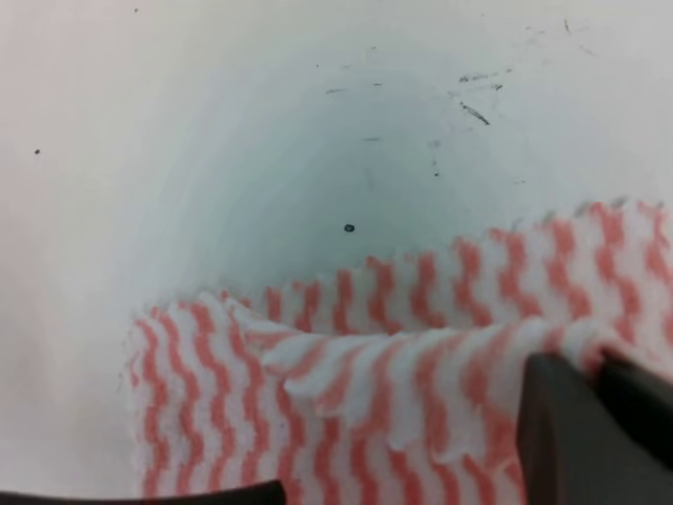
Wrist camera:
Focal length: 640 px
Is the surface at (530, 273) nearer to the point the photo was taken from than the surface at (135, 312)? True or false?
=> True.
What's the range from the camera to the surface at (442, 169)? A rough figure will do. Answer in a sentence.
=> I'd say 224 millimeters.
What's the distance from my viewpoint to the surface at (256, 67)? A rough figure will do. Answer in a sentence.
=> The camera is 270 millimeters from the surface at (256, 67).
